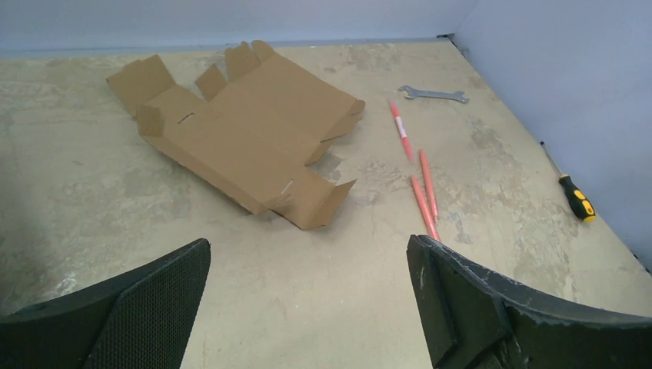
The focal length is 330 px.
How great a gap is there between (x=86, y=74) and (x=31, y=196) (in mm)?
198

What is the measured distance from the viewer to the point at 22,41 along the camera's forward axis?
0.46 m

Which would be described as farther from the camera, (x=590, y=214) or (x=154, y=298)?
(x=590, y=214)

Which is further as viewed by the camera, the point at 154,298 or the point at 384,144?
the point at 384,144

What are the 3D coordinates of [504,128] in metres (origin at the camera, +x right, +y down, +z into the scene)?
(0.378, -0.128, 0.715)

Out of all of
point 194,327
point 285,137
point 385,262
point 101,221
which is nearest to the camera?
point 194,327

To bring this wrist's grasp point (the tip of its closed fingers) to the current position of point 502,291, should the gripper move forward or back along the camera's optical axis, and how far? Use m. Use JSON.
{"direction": "back", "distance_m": 0.064}

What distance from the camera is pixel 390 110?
625 mm

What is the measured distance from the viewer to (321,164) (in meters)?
0.51

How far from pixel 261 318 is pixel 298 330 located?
0.143 feet

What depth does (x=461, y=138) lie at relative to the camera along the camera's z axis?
64.7 cm

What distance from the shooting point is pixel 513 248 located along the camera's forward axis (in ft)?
1.77

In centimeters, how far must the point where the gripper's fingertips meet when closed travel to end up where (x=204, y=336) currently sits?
26.2

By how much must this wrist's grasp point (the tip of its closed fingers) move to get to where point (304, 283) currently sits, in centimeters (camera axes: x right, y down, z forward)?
(-2.4, 9.2, 25.3)

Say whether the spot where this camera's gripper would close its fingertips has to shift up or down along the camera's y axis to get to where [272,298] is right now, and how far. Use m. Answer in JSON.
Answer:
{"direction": "down", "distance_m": 0.104}

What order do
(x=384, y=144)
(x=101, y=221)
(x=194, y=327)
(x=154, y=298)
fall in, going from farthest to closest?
(x=384, y=144), (x=101, y=221), (x=194, y=327), (x=154, y=298)

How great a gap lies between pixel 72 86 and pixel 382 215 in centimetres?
46.6

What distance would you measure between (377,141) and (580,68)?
1.566ft

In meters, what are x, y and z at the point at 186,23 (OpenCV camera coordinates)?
(-0.242, -0.274, 0.548)

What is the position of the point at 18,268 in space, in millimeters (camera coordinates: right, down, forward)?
(-308, 80, 321)

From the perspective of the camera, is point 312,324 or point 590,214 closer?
point 312,324

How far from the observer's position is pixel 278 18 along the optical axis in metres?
0.62

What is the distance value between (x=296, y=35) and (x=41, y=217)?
520 mm

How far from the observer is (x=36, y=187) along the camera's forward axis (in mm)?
364

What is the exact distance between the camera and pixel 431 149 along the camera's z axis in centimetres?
60.3

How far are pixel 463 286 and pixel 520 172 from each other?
65.6 centimetres

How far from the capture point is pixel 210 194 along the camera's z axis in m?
0.42
